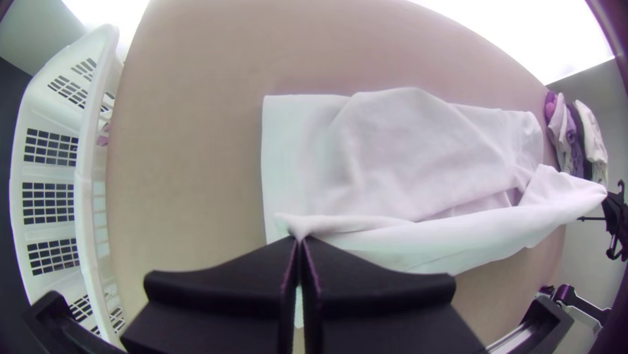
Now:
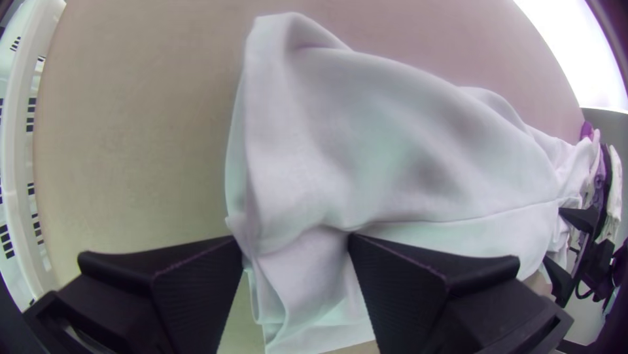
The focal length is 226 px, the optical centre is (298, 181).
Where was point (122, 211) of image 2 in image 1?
[194, 182]
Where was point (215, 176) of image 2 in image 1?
[255, 154]
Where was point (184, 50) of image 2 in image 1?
[231, 93]
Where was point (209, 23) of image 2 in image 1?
[243, 79]
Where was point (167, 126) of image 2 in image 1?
[227, 131]
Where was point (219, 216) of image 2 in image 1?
[258, 175]
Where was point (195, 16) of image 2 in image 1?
[234, 74]
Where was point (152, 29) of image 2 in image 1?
[209, 81]
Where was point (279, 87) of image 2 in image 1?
[284, 106]
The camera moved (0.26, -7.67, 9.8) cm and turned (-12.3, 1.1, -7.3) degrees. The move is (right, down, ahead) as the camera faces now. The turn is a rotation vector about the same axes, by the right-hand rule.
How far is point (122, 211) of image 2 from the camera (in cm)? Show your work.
In image 1: (194, 182)
Lens distortion: too large to triangulate
Depth by eye ≈ 10.7 cm
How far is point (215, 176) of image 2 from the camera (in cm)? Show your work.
In image 1: (255, 154)
Lens distortion: small
With the camera's turn undone = (255, 154) rotated by (12.3, -1.1, 7.3) degrees = (255, 97)
Shift in y = 97 − 176 = -79 px
Pixels from centre = 97 − 181 = -84 px
Depth = (focal length × move down − pixels from centre × move ahead) / shift = (226 × (-7.67) − (-84) × 9.8) / (-79) = (-1733.42 − (-823.2)) / (-79) = -910.22 / (-79) = 11.5 cm
